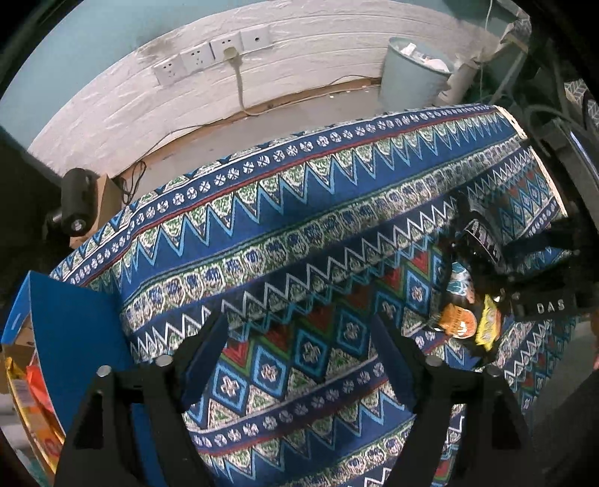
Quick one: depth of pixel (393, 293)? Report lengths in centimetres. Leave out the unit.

18.6

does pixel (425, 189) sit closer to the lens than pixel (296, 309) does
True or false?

False.

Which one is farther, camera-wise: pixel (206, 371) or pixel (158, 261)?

pixel (158, 261)

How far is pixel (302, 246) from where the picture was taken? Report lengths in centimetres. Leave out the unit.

18.9

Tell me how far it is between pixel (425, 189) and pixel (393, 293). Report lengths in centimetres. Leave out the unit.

11.5

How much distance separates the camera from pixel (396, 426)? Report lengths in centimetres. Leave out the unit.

14.5

